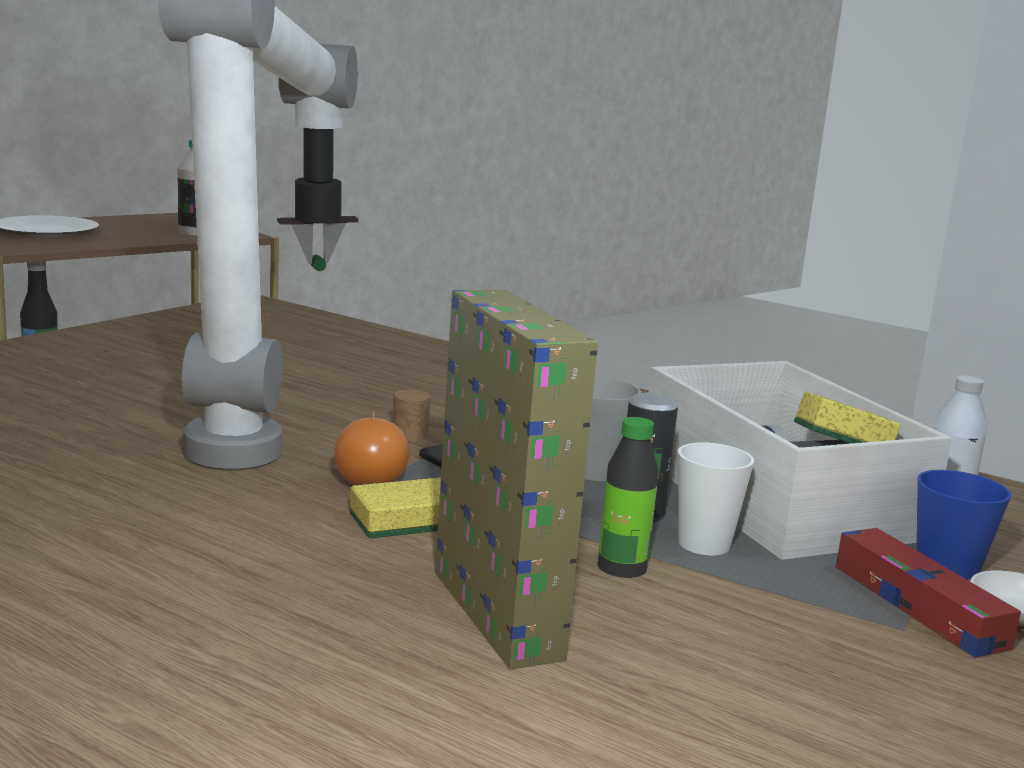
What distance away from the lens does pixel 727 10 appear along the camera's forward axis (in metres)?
5.28

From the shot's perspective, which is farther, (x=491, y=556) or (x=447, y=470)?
(x=447, y=470)

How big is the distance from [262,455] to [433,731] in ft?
1.81

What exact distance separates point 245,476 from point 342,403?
0.971ft

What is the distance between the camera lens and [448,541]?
1068mm

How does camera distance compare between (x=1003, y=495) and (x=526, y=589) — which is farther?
(x=1003, y=495)

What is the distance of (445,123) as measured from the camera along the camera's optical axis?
4343mm

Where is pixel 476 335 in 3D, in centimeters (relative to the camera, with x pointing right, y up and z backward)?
(-3.0, 4.1, -98.0)

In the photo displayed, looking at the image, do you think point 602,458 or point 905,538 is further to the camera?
point 602,458

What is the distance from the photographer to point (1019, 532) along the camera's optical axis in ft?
4.32

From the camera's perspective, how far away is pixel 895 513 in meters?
1.24

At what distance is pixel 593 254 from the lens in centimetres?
509.4

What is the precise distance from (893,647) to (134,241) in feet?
5.01

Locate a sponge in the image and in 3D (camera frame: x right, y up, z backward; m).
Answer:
(843,421), at (0.355, -0.040, -1.240)

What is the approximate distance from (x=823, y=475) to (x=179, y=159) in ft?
9.64

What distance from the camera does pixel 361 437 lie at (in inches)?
49.65

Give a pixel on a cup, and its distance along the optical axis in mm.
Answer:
(710, 495), 1166 mm

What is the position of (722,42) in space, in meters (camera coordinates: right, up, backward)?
(0.967, 1.568, -5.317)

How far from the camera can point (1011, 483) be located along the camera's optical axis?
1474mm
